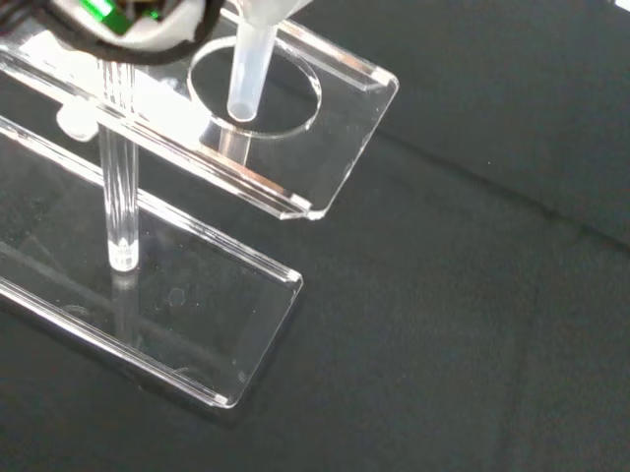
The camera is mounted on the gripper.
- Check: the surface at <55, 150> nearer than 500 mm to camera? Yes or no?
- Yes.
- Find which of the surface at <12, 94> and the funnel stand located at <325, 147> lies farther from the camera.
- The surface at <12, 94> is farther.
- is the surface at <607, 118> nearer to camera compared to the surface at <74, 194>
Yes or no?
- No.
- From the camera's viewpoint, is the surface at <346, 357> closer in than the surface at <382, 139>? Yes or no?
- Yes.
